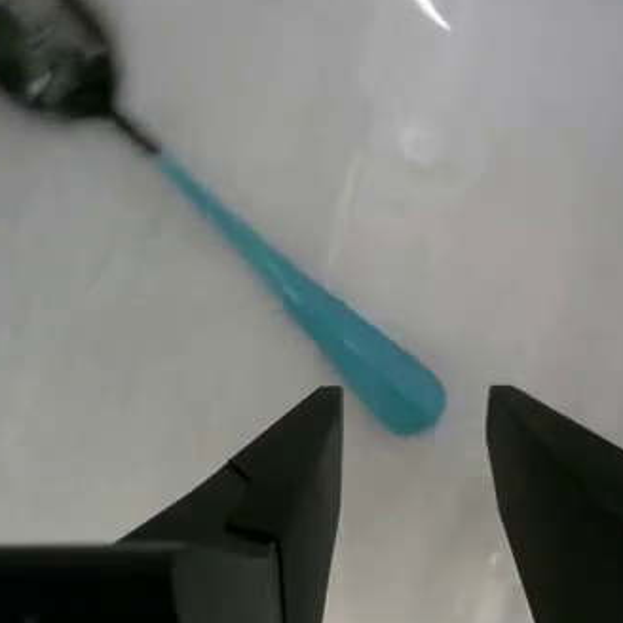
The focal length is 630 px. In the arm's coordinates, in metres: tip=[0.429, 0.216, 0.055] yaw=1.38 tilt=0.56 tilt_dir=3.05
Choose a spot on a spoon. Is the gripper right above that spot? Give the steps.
Spoon: pixel (25, 23)
Going straight down, the gripper lands at: (428, 429)
Error right in the image ≈ -0.101 m
Error up in the image ≈ 0.102 m
Image right, in the arm's axes = (cos(yaw), sin(yaw)) = (cos(1.38), sin(1.38)) = (0.190, 0.982)
Image up, in the arm's axes = (-sin(yaw), cos(yaw)) = (-0.982, 0.190)
Move = error right × image right + error up × image up = -0.101 × (0.190, 0.982) + 0.102 × (-0.982, 0.190) = (-0.119, -0.080) m
Target = tip + move = (0.429, 0.216) + (-0.119, -0.080) = (0.310, 0.136) m
Distance to move = √((-0.119)² + (-0.080)²) = 0.143 m
Lined up (within 0.02 m)? 0.143 ≥ 0.02, so no
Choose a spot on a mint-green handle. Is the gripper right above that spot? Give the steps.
Mint-green handle: pixel (397, 386)
Going straight down, the gripper lands at: (428, 429)
Error right in the image ≈ -0.007 m
Error up in the image ≈ 0.011 m
Image right, in the arm's axes = (cos(yaw), sin(yaw)) = (cos(1.38), sin(1.38)) = (0.190, 0.982)
Image up, in the arm's axes = (-sin(yaw), cos(yaw)) = (-0.982, 0.190)
Move = error right × image right + error up × image up = -0.007 × (0.190, 0.982) + 0.011 × (-0.982, 0.190) = (-0.012, -0.005) m
Target = tip + move = (0.429, 0.216) + (-0.012, -0.005) = (0.417, 0.211) m
Distance to move = √((-0.012)² + (-0.005)²) = 0.013 m
Lined up (within 0.02 m)? 0.013 < 0.02, so yes
